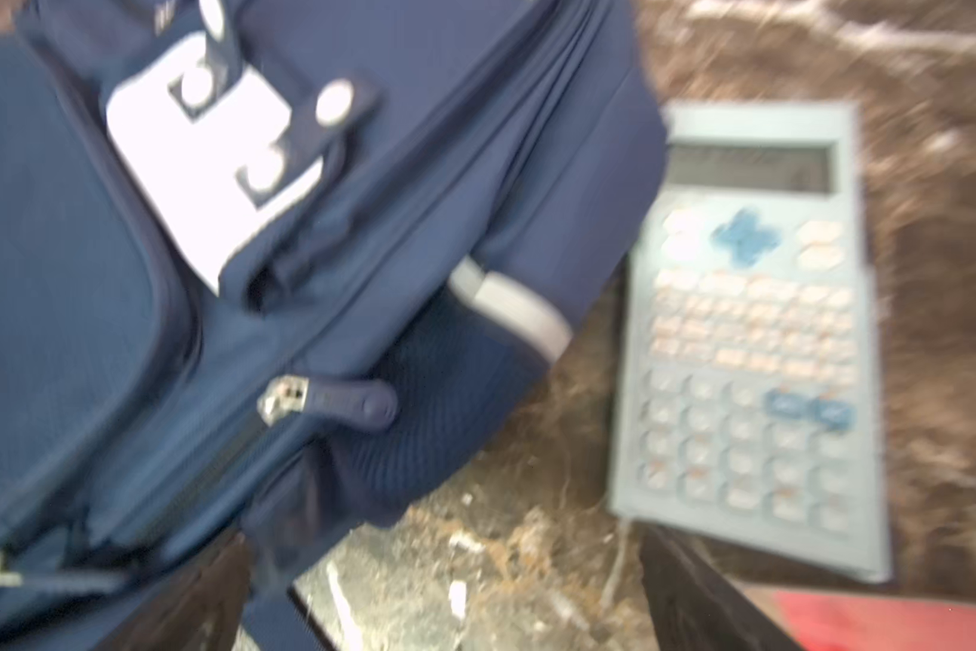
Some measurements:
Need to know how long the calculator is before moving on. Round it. 6 in or so.
